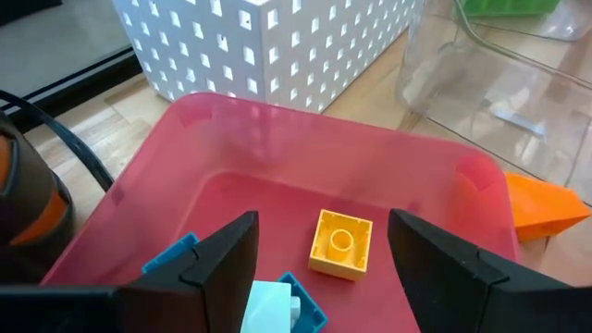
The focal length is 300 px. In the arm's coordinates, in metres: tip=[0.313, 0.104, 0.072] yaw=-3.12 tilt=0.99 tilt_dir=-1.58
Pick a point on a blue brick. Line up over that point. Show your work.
Blue brick: pixel (277, 296)
Going straight down, the gripper lands at: (309, 287)
Gap right in the image ≈ -0.017 m
Gap up in the image ≈ -0.020 m
Image right, in the arm's axes = (cos(yaw), sin(yaw)) = (cos(-3.12), sin(-3.12)) = (-1.000, -0.022)
Image up, in the arm's axes = (-sin(yaw), cos(yaw)) = (0.022, -1.000)
Move = gap right * image right + gap up * image up = -0.017 * (-1.000, -0.022) + (-0.020) * (0.022, -1.000) = (0.017, 0.020) m
New position = tip + move = (0.313, 0.104) + (0.017, 0.020) = (0.330, 0.124) m
Length of the move = sqrt(0.017^2 + 0.020^2) = 0.026 m
Lined up to begin with (within 0.02 m)? 0.026 >= 0.02, so no
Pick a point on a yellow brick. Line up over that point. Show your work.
Yellow brick: pixel (341, 244)
Going straight down, the gripper lands at: (309, 287)
Gap right in the image ≈ 0.018 m
Gap up in the image ≈ 0.020 m
Image right, in the arm's axes = (cos(yaw), sin(yaw)) = (cos(-3.12), sin(-3.12)) = (-1.000, -0.022)
Image up, in the arm's axes = (-sin(yaw), cos(yaw)) = (0.022, -1.000)
Move = gap right * image right + gap up * image up = 0.018 * (-1.000, -0.022) + 0.020 * (0.022, -1.000) = (-0.018, -0.020) m
New position = tip + move = (0.313, 0.104) + (-0.018, -0.020) = (0.295, 0.084) m
Length of the move = sqrt((-0.018)^2 + (-0.020)^2) = 0.027 m
Lined up to begin with (within 0.02 m)? 0.027 >= 0.02, so no
